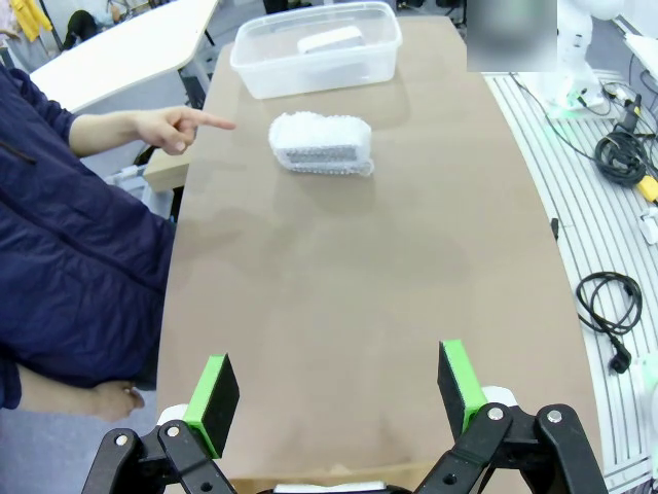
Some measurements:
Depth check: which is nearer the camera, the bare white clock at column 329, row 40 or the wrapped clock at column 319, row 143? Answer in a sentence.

Of the bare white clock at column 329, row 40 and the wrapped clock at column 319, row 143, nearest the camera position is the wrapped clock.

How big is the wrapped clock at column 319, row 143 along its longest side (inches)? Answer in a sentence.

At its longest, the wrapped clock at column 319, row 143 measures roughly 6.1 in.

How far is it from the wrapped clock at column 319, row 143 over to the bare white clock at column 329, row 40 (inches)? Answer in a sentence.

The 3D distance between the wrapped clock at column 319, row 143 and the bare white clock at column 329, row 40 comes to 11.6 in.

